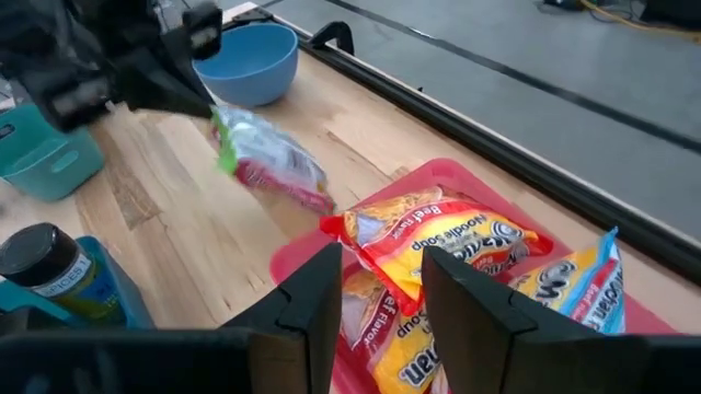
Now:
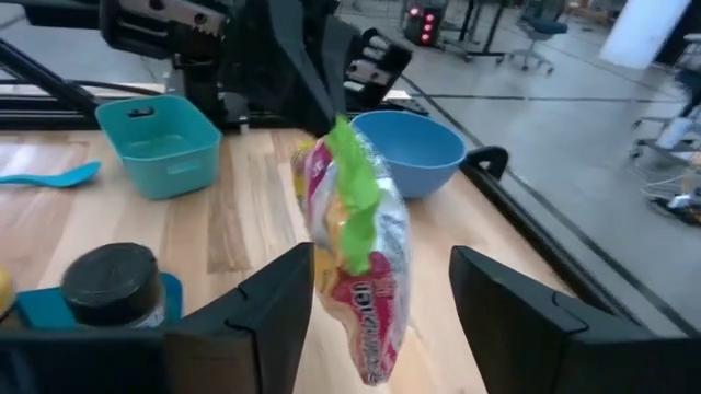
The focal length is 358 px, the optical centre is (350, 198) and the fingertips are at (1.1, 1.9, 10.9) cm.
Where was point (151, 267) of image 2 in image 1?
[55, 233]
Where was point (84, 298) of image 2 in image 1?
[14, 269]
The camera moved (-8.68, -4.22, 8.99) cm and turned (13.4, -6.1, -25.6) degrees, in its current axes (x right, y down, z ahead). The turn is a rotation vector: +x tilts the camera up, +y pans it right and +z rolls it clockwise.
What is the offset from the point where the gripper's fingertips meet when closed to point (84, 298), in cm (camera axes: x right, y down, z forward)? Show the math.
In image 1: (14, 269)
Lens distortion: small
With the camera's turn undone = (14, 269) rotated by (-13.4, 6.1, 25.6) degrees = (57, 208)
Parallax in y = 208 - 298 = -90 px
Pixels from centre = 208 - 198 = 10 px
Depth = (focal length × move down - pixels from centre × move ahead) / parallax = (358 × (-4.22) - 10 × 8.99) / (-90) = (-1510.76 - 89.9) / (-90) = -1600.66 / (-90) = 17.8 cm
Right of the camera ≈ -13.4 cm
Down from the camera ≈ 5.0 cm
Offset = (right, down, depth) - fingertips = (-13.4, 5.0, 17.8) - (1.1, 1.9, 10.9) = (-14.5, 3.1, 6.9) cm
Between the fingers? no
